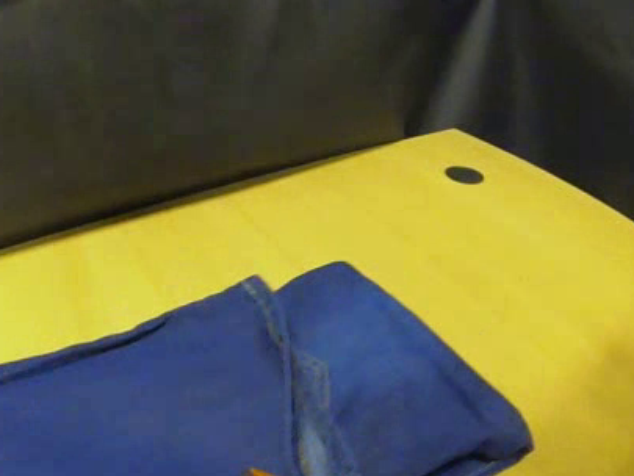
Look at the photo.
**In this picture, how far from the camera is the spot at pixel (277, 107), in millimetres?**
579 mm.

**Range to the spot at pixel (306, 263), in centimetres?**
47.3 cm.

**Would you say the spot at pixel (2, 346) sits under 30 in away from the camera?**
Yes.

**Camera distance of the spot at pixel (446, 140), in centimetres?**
77.2 cm.

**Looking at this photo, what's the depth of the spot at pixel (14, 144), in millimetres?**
408 mm.

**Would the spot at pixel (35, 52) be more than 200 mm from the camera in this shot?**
Yes.

